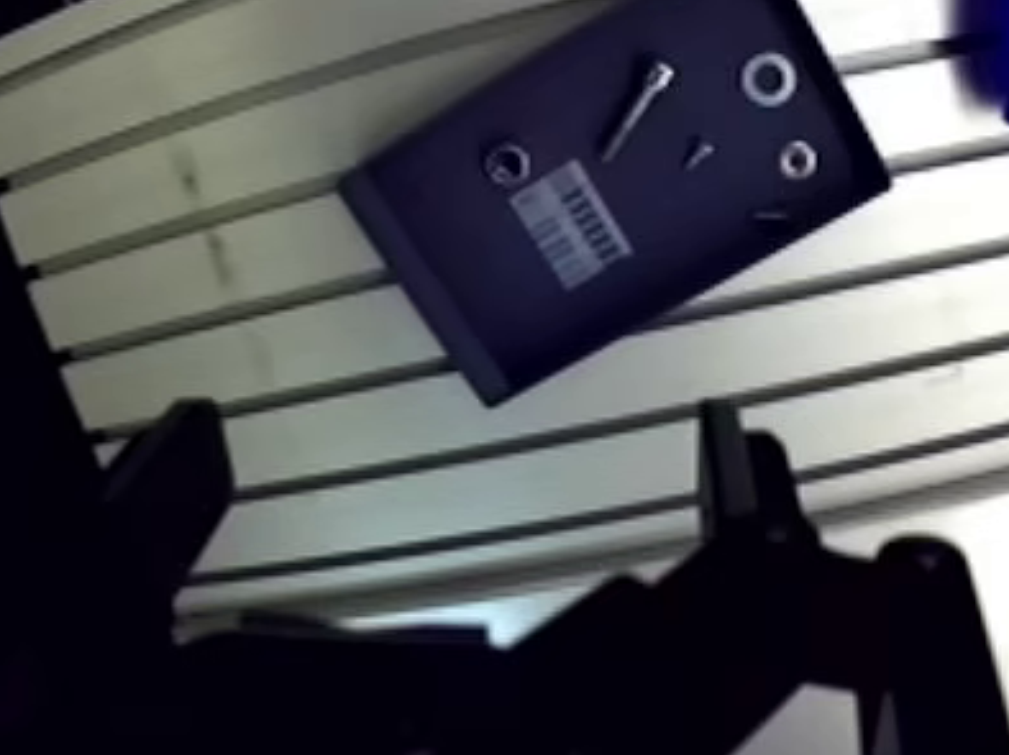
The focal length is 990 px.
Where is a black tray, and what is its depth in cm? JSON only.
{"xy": [651, 229], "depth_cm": 44.2}
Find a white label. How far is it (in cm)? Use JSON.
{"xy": [580, 241], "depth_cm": 44.4}
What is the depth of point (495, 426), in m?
0.485
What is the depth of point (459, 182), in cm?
43.6
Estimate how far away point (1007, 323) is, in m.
0.464
